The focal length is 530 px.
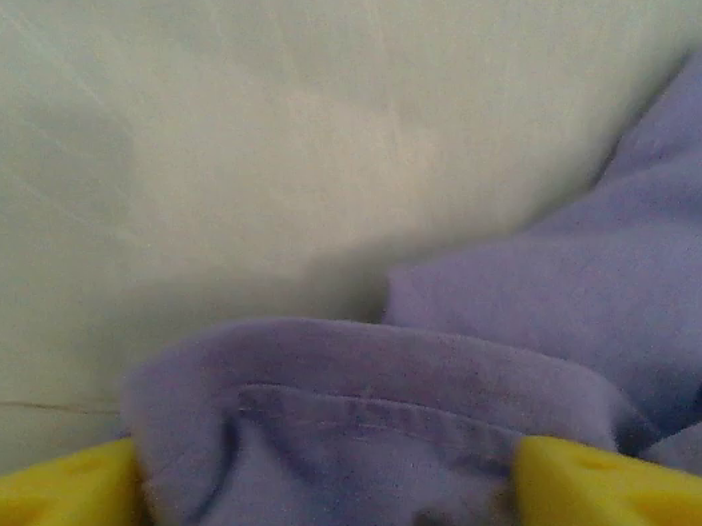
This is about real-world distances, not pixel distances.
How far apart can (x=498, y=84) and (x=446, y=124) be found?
1.9 centimetres

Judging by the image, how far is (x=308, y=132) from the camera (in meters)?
0.106

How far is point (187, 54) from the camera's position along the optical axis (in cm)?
9.2

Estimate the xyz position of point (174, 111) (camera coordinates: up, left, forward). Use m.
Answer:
(0.027, 0.032, 0.092)

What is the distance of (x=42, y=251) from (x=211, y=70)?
0.043m

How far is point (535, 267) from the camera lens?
0.110 metres

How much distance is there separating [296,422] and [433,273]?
41mm

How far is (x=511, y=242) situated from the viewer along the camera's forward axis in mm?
114

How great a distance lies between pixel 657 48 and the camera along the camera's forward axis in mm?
158

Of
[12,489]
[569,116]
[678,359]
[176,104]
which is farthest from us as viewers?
[569,116]

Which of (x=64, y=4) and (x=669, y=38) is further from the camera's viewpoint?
(x=669, y=38)

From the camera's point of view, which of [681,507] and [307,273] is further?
[307,273]

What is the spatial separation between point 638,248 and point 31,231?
0.121 meters

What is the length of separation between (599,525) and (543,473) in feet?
0.052

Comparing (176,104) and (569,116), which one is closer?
(176,104)

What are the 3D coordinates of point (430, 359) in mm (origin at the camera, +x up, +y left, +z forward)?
(-16, -13, 89)

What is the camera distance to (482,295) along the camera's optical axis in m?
0.106

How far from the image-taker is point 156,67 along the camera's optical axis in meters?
0.090

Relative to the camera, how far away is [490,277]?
0.108m

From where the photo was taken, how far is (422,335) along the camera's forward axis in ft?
0.290

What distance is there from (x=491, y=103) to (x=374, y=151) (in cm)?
3.6

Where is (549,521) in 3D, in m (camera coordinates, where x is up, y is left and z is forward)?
(-0.040, -0.031, 0.082)

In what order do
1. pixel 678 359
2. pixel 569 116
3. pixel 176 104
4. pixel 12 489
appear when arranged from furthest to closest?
pixel 569 116, pixel 678 359, pixel 176 104, pixel 12 489
